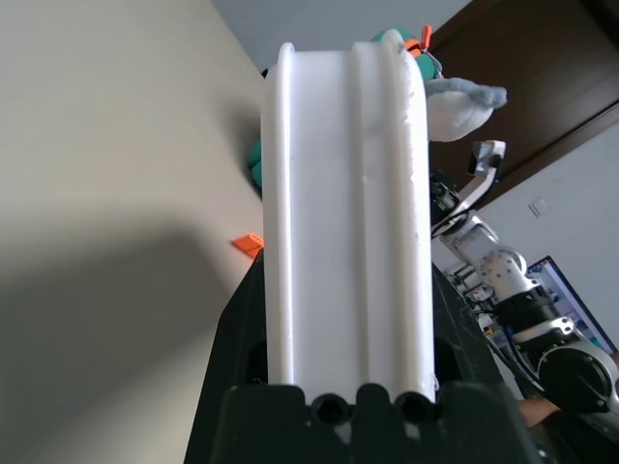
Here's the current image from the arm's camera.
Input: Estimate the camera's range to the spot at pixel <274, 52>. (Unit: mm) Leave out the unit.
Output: 2257
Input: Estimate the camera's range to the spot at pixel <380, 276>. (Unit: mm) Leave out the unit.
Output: 71
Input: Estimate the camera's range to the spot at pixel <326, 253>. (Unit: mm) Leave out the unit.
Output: 72
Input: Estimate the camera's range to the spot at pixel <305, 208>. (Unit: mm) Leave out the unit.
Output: 73
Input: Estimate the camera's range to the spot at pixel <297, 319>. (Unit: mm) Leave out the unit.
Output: 71
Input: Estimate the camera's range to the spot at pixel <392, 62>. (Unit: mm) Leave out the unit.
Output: 74
